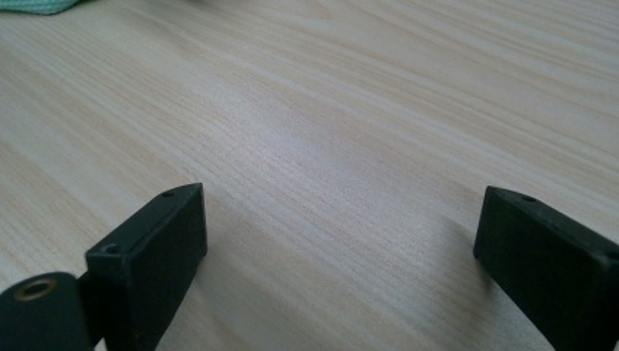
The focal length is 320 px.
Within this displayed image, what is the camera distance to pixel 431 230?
104 millimetres

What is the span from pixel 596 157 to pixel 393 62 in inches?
3.32

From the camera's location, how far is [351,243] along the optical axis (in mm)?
101

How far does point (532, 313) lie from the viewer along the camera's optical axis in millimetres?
68

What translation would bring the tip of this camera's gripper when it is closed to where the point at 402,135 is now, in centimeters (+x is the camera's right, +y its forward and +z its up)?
(2.7, 0.9, 2.2)

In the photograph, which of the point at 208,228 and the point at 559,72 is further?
the point at 559,72

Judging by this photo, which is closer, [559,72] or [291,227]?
[291,227]

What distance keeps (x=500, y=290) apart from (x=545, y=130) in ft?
0.222

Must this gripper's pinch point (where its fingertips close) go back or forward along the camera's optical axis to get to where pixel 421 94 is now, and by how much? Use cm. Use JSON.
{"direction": "forward", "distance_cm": 1.8}

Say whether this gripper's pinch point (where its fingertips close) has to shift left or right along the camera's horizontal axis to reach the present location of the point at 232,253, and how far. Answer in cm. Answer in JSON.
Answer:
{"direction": "left", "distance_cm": 3.3}

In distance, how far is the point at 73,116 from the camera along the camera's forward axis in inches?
4.97

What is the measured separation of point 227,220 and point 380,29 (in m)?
0.113

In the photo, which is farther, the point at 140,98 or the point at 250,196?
the point at 140,98

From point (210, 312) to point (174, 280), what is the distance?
2.9cm

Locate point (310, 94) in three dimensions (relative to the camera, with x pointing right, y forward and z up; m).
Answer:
(0.000, 0.131, 0.033)

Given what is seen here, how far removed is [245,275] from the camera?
0.318 ft

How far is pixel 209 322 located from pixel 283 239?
3.2 centimetres

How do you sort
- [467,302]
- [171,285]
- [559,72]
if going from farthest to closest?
[559,72] > [467,302] > [171,285]

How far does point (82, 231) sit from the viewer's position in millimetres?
104

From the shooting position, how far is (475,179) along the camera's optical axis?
0.112 metres

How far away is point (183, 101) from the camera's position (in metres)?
0.130

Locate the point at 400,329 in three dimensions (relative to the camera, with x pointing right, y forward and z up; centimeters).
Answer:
(2.6, 9.0, -4.4)

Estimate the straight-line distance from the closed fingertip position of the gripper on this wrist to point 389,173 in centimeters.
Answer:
2.1

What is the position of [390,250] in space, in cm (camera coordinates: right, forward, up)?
(2.6, 10.0, -2.4)

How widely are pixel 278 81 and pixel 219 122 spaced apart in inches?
1.21

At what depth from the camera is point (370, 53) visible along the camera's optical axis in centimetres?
14.2

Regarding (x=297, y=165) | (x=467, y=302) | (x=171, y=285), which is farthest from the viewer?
(x=297, y=165)
